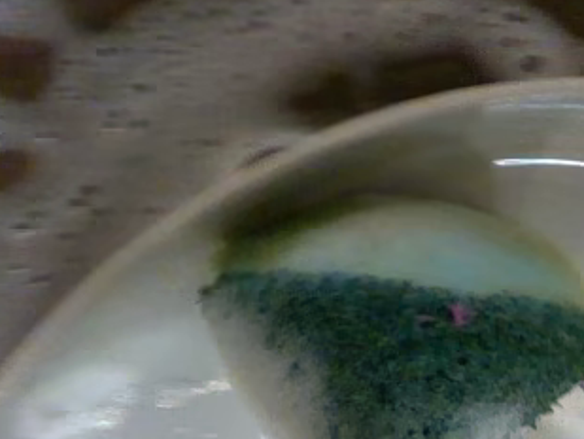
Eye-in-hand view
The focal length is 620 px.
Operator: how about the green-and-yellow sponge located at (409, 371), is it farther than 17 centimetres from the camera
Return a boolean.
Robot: false
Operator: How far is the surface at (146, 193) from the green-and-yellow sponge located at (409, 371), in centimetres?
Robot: 4.5 centimetres
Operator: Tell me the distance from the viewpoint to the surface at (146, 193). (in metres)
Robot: 0.092 metres
